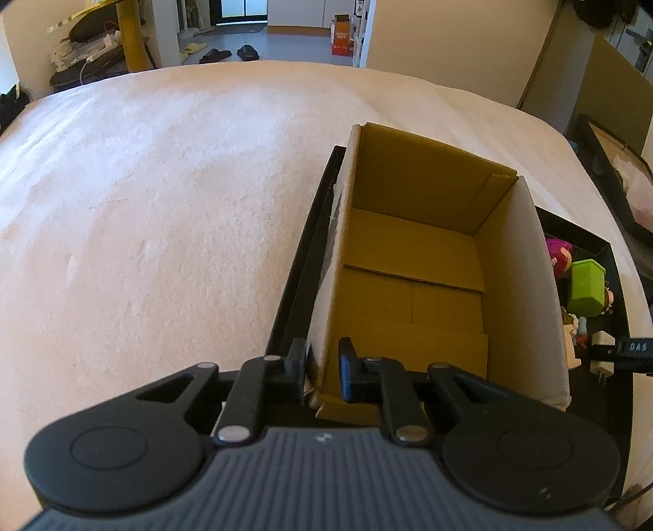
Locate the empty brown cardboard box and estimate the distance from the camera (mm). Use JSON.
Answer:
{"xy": [412, 253], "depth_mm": 273}

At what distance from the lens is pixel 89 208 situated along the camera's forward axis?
11.58 inches

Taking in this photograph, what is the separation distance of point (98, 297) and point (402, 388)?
0.938 ft

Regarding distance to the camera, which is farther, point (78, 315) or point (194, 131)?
point (194, 131)

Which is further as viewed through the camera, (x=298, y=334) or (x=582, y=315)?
(x=582, y=315)

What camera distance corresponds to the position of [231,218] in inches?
11.46

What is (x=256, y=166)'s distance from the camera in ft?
1.113

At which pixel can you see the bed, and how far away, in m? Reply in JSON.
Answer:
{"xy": [163, 204], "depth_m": 0.300}

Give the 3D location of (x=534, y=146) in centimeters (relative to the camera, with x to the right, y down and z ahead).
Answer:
(42.6, -25.4, 46.3)

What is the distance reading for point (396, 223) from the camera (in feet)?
0.953

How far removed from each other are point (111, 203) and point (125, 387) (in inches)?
9.01

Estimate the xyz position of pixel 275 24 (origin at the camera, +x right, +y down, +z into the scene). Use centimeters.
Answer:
(-42.8, -220.5, 200.6)

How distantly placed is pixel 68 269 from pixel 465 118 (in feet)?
2.169

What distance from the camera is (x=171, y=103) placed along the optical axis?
442 mm

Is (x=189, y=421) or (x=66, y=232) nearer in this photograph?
(x=189, y=421)

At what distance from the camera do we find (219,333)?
0.748ft

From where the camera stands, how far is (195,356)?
8.53 inches

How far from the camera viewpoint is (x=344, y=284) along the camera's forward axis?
0.828 ft

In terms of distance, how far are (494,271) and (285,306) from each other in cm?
18.8
